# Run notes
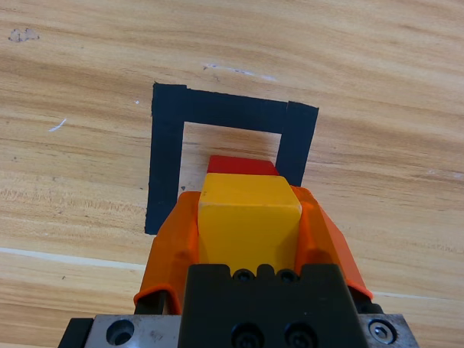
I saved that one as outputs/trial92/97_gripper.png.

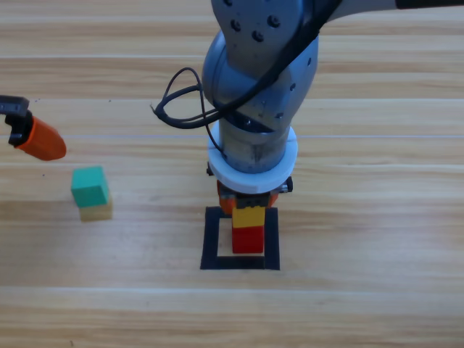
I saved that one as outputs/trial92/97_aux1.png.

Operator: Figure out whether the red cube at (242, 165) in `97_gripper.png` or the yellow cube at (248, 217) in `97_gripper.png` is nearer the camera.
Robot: The yellow cube
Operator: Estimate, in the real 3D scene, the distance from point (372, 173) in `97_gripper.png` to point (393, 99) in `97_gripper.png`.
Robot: 4.8 cm
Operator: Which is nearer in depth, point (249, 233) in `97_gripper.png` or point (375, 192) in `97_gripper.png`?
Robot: Point (249, 233) in `97_gripper.png`
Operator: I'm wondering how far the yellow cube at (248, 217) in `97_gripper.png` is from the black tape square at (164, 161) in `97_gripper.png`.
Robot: 10.1 cm
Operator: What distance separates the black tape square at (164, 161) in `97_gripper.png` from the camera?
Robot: 19.7 cm
